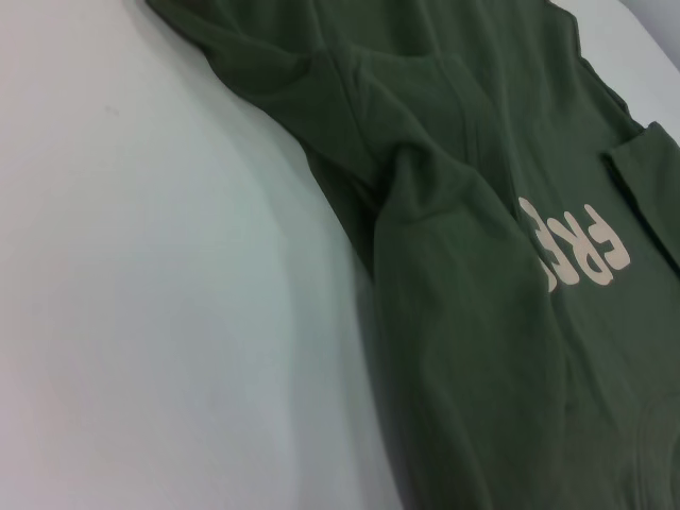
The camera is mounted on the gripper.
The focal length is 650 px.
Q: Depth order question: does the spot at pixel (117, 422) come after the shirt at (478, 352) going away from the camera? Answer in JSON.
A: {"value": false}
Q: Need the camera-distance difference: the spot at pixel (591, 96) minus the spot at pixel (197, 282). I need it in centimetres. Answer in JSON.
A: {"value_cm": 33.4}
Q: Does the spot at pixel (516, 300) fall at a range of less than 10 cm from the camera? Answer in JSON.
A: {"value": false}
